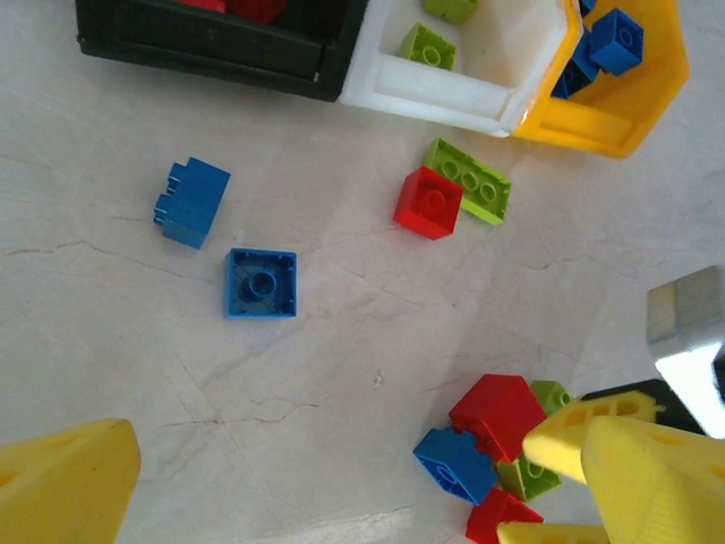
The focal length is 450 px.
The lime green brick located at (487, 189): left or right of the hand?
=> Right.
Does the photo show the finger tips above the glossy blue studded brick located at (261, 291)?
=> No.
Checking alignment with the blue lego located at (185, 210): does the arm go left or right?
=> Left.
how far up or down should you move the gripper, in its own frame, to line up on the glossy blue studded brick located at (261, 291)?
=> Down: 2.8 cm.
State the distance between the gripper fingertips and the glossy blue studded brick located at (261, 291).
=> 13.0 cm.
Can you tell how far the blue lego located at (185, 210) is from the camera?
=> 19.1 cm.
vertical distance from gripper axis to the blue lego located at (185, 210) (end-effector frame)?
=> Up: 1.3 cm.
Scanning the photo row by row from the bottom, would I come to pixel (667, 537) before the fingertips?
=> Yes.
